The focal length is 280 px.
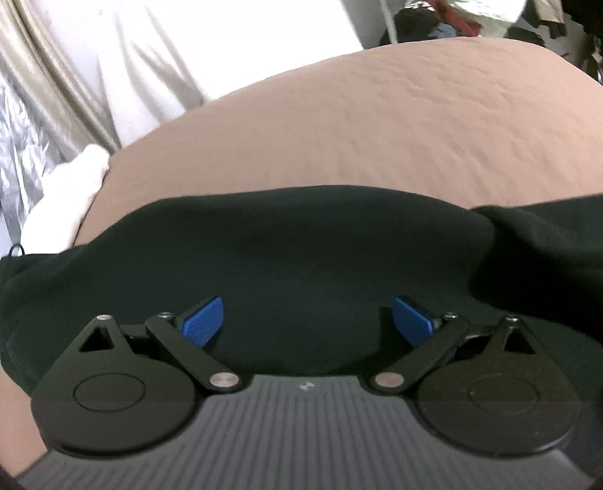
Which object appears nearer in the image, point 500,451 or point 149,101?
point 500,451

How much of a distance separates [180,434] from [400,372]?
2.25 inches

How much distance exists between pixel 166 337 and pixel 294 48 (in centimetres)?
74.8

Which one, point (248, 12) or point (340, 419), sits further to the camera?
point (248, 12)

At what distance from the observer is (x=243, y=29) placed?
0.546 m

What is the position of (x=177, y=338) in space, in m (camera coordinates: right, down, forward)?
(-0.044, 0.031, 0.084)

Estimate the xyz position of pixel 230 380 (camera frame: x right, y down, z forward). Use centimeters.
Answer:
(-2.0, 3.5, 6.5)

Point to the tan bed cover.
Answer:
(339,124)

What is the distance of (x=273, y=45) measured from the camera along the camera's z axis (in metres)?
0.585

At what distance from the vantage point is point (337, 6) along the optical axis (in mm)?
572

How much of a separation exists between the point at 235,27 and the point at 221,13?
0.061 meters

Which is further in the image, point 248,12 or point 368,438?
point 248,12

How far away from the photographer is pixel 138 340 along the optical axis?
8.5cm

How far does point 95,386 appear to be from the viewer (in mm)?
50

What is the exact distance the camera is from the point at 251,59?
600 mm

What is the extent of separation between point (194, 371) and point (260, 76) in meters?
0.745

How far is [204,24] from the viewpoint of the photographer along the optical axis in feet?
1.686

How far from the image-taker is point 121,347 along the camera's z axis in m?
0.071
